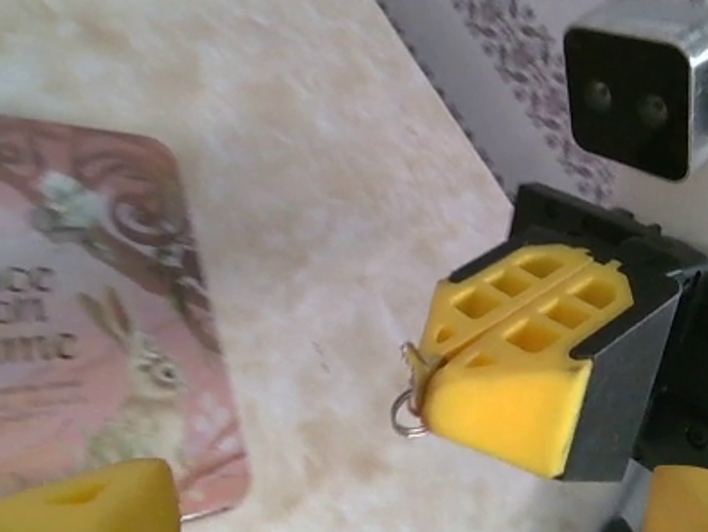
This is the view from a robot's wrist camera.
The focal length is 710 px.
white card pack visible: NO
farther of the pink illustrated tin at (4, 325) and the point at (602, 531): The point at (602, 531)
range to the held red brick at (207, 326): No held red brick in view
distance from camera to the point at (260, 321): 44.6 cm
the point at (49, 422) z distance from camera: 26.1 cm
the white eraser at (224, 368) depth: Can't see any white eraser
